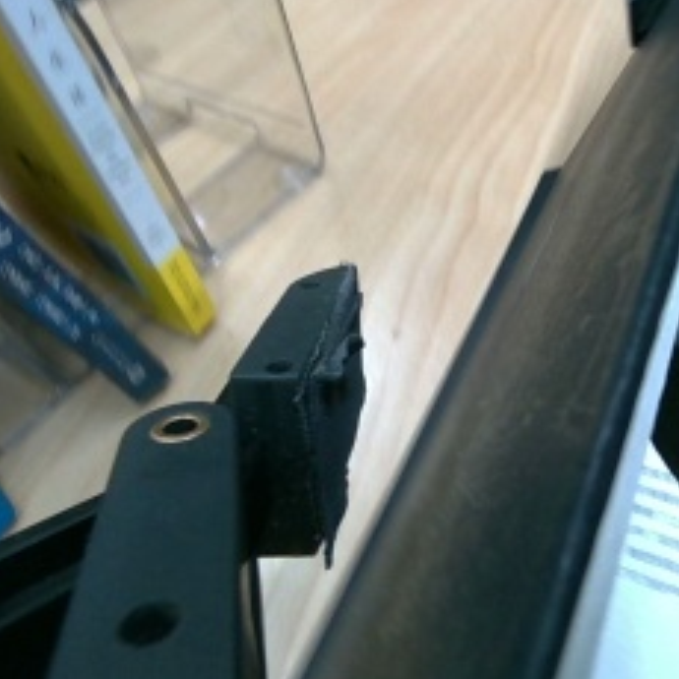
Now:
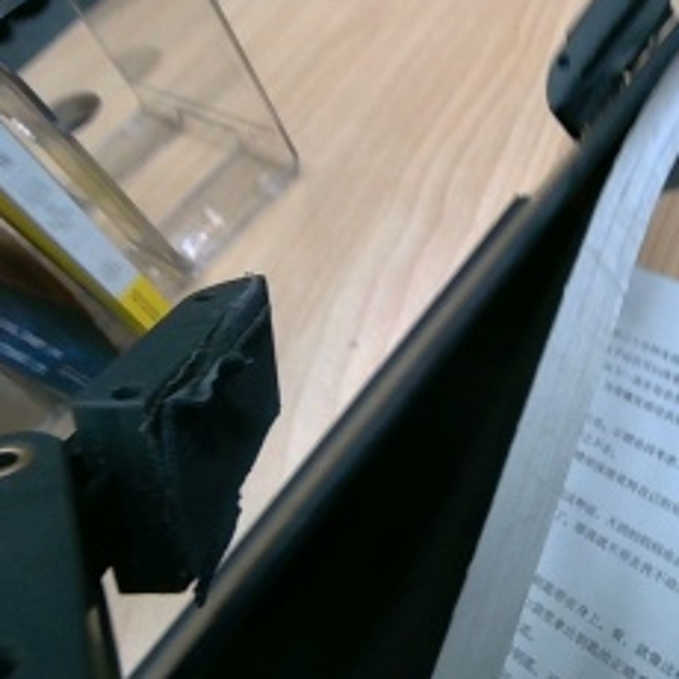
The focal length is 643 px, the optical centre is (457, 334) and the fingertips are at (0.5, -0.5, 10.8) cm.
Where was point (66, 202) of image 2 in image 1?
[127, 153]
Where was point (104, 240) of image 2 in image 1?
[154, 201]
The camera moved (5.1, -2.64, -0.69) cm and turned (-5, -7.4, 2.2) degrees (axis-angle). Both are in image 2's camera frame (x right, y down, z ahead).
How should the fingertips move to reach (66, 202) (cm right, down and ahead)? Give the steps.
Match in image 1: (127, 153)
Lens distortion: small
With the camera's turn undone = (127, 153) rotated by (5, 7.4, -2.2) degrees = (211, 114)
Parallax in x = 211 − 66 = 145 px
Pixels from centre = 211 − 457 = -246 px
Depth = (focal length × move right − pixels from centre × move ahead) ÷ parallax = (643 × 5.1 − (-246) × (-0.69)) ÷ 145 = (3279.3 − 169.74) ÷ 145 = 3109.56 ÷ 145 = 21.4 cm
Right of the camera = (x − centre x) × depth ÷ focal length = (66 − 457) × 21.4 ÷ 643 = -13.0 cm
Down from the camera = (y − centre y) × depth ÷ focal length = (202 − 334) × 21.4 ÷ 643 = -4.4 cm
Offset = (right, down, depth) − fingertips = (-13.0, -4.4, 21.4) − (0.5, -0.5, 10.8) = (-13.5, -3.9, 10.6) cm
Between the fingers? no
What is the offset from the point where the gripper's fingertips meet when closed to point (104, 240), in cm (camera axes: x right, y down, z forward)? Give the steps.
Match in image 1: (154, 201)
Lens distortion: small
With the camera's turn undone = (154, 201) rotated by (5, 7.4, -2.2) degrees = (239, 160)
Parallax in x = 239 − 104 = 135 px
Pixels from centre = 239 − 457 = -218 px
Depth = (focal length × move right − pixels from centre × move ahead) ÷ parallax = (643 × 5.1 − (-218) × (-0.69)) ÷ 135 = (3279.3 − 150.42) ÷ 135 = 3128.88 ÷ 135 = 23.2 cm
Right of the camera = (x − centre x) × depth ÷ focal length = (104 − 457) × 23.2 ÷ 643 = -12.7 cm
Down from the camera = (y − centre y) × depth ÷ focal length = (240 − 334) × 23.2 ÷ 643 = -3.4 cm
Offset = (right, down, depth) − fingertips = (-12.7, -3.4, 23.2) − (0.5, -0.5, 10.8) = (-13.2, -2.9, 12.4) cm
Between the fingers? no
